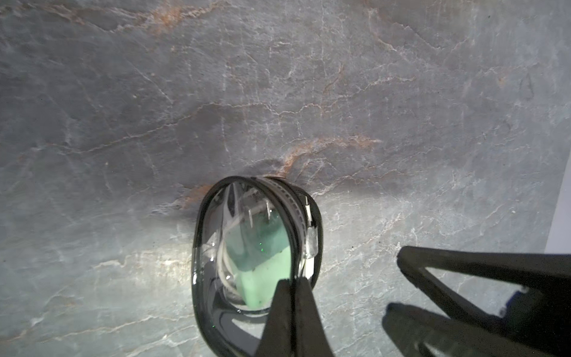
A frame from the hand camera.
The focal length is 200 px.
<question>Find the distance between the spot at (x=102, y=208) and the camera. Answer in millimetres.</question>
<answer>119 mm</answer>
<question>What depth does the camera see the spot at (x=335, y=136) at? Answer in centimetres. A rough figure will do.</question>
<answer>17 cm</answer>
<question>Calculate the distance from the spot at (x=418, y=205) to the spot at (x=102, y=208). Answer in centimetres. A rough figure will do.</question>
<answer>28 cm</answer>
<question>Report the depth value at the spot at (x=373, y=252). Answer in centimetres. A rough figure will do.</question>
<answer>21 cm</answer>
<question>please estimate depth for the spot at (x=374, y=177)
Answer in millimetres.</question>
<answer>197 mm</answer>
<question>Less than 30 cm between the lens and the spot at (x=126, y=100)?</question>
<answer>yes</answer>
